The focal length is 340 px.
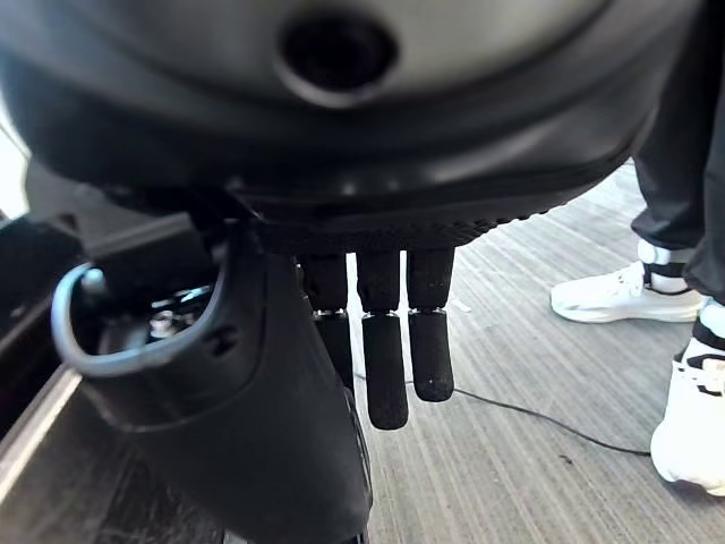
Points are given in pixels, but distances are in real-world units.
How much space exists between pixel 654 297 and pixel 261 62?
829 mm

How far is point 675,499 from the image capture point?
0.453m

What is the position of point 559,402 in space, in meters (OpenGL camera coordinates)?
(0.343, -0.206, -0.595)

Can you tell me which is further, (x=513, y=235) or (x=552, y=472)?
(x=513, y=235)

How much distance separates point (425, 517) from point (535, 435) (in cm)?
22.1

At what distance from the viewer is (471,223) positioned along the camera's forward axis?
0.079 meters

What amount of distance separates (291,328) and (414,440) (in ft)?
2.096

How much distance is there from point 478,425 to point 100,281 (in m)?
0.650

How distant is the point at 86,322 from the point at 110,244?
1.4 cm

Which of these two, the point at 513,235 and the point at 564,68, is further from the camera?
the point at 513,235

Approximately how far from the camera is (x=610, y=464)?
506mm

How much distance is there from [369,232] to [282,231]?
0.75 inches

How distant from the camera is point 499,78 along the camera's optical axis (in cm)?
5.0

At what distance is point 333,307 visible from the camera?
0.454ft

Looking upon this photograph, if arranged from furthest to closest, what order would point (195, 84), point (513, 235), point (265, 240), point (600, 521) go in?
point (513, 235) > point (600, 521) > point (265, 240) > point (195, 84)

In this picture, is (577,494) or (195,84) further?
(577,494)

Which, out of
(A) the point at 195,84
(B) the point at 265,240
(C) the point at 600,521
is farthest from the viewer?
(C) the point at 600,521

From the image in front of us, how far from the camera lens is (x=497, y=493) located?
52.1 centimetres

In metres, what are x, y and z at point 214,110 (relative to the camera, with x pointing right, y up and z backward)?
(-0.020, 0.024, -0.047)

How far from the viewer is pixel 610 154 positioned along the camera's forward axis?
0.205 ft

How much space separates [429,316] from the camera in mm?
138

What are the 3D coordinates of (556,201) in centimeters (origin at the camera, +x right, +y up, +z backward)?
(4.0, 1.7, -7.0)

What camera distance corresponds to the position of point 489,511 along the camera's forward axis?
510 mm
